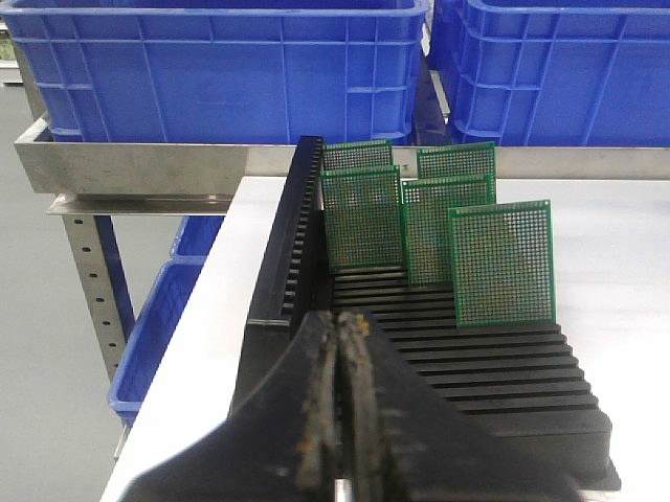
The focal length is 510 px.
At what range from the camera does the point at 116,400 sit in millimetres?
747

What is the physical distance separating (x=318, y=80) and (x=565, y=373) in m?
0.376

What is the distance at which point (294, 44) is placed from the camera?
515mm

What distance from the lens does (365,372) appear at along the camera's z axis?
3.58 inches

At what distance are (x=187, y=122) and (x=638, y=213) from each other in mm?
479

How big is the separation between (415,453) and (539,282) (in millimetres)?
279

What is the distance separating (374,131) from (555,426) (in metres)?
0.387

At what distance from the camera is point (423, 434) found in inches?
2.70

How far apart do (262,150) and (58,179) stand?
249 mm

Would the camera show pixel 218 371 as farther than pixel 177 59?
No

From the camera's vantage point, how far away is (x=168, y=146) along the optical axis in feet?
1.909

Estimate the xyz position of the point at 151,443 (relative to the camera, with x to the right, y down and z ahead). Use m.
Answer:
(-0.103, 0.121, 0.289)

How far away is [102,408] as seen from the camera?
1.209m

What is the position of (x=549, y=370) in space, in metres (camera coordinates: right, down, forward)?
(0.118, 0.079, 0.287)

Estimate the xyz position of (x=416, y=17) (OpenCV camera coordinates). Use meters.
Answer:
(0.077, -0.202, 0.494)

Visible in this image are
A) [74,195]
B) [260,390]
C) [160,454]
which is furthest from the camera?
[74,195]

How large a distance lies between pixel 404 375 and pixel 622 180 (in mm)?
586

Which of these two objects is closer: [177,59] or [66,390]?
[177,59]

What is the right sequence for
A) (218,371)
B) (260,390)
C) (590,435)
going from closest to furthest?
(260,390) → (590,435) → (218,371)

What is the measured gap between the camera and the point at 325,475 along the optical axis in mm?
70

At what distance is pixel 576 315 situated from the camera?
14.96 inches

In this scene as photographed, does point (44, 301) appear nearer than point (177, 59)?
No

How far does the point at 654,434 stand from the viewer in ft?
0.952
